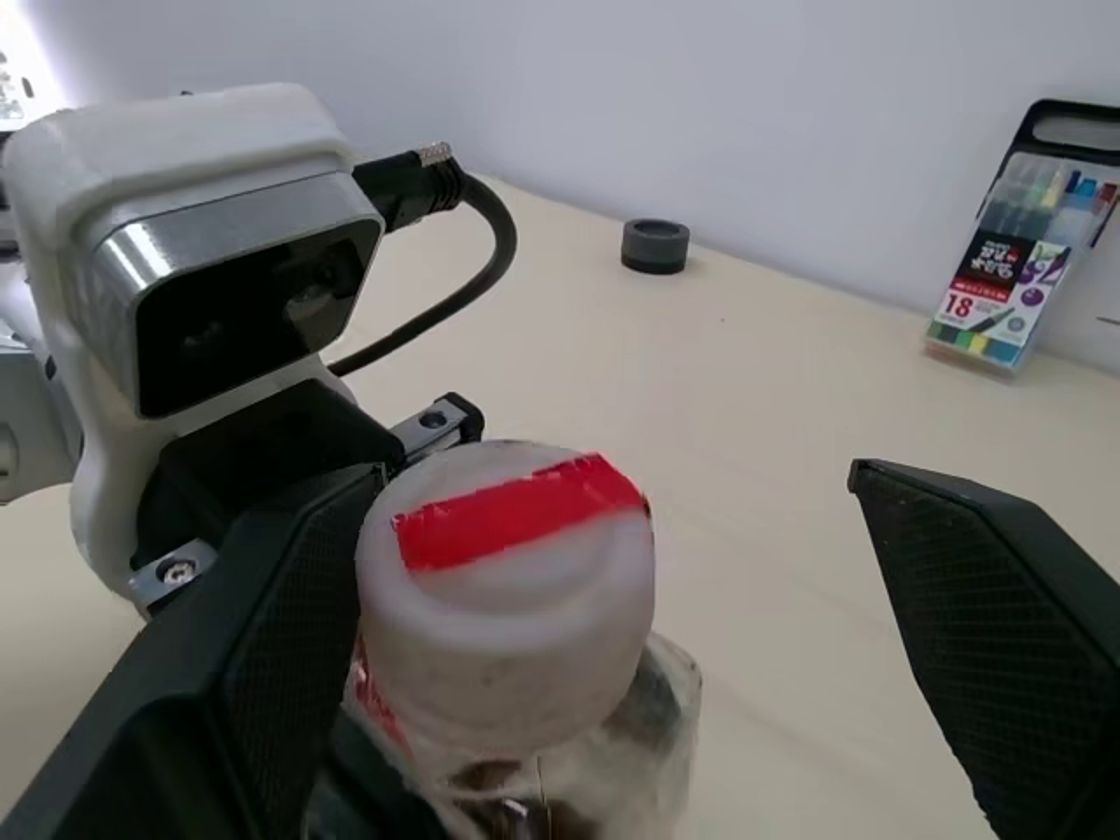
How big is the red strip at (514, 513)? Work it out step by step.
Actual size ≈ 3.2 cm
Endpoints: (401, 548), (625, 479)
Size in pixels = √((625 − 401)² + (548 − 479)²) = 234 px
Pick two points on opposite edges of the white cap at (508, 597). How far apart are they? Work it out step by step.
Actual size ≈ 3.8 cm
Endpoints: (361, 597), (653, 597)
Size in pixels = 653 − 361 = 292 px
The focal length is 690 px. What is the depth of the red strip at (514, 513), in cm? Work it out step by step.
Depth = focal length × actual size / size in pixels = 690 × 3.2 / 234 = 9.4 cm
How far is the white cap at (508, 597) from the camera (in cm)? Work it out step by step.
Depth = focal length × actual size / size in pixels = 690 × 3.8 / 292 = 9.0 cm
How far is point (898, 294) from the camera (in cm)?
61.6
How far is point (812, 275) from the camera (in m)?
0.662
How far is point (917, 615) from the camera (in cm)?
8.4
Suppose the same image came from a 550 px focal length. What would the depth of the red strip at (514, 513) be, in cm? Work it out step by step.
Depth = focal length × actual size / size in pixels = 550 × 3.2 / 234 = 7.5 cm
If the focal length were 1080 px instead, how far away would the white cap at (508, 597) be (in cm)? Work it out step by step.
Depth = focal length × actual size / size in pixels = 1080 × 3.8 / 292 = 14.1 cm
